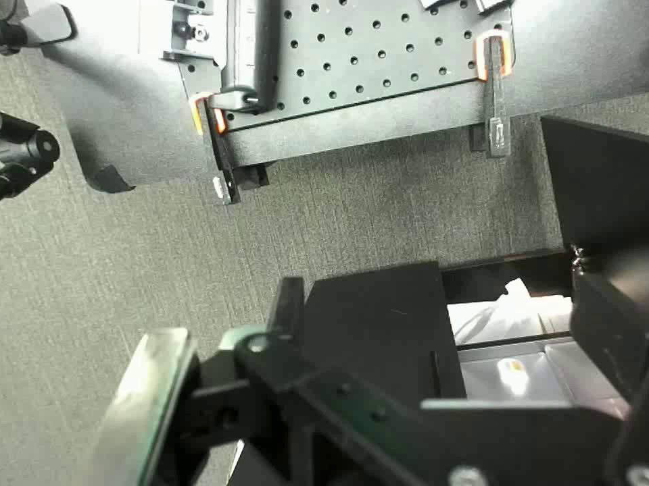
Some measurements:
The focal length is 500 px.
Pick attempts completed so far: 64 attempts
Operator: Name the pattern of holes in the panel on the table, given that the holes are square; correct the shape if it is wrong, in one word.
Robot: Round
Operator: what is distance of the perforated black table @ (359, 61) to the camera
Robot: About 46.4cm.
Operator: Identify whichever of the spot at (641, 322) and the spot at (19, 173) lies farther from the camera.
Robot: The spot at (19, 173).
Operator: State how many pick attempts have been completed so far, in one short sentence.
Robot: 64 pick attempts have been completed so far.
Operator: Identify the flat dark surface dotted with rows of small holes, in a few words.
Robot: A perforated panel
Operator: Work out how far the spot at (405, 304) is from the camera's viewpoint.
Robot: About 97.4cm.
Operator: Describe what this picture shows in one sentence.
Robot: A camera looks down past blurry dark gripper parts at a dark table with a perforated panel held by clamps, and below it a black box with an open compartment holding white items on a grey textured floor.
